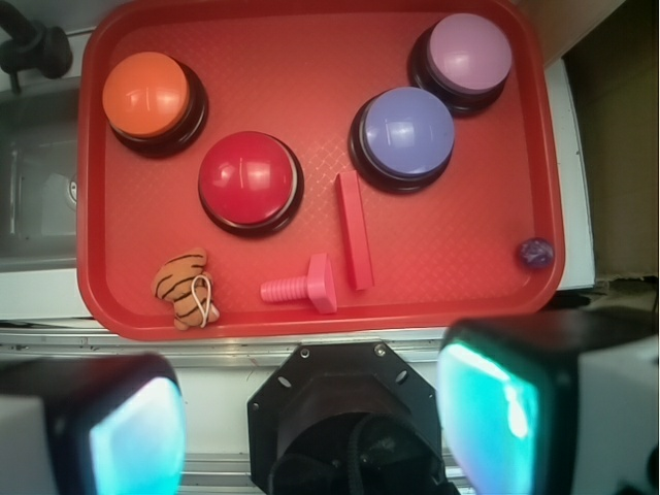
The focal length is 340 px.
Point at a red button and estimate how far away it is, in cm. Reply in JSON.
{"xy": [249, 179], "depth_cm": 25.7}
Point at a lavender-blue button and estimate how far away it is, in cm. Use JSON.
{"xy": [404, 131], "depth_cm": 26.4}
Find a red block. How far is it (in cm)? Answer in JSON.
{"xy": [354, 228], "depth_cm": 26.4}
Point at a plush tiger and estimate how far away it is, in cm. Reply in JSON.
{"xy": [186, 287], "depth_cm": 25.7}
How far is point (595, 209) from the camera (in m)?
0.303
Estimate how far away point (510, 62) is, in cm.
27.2
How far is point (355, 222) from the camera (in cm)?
26.4
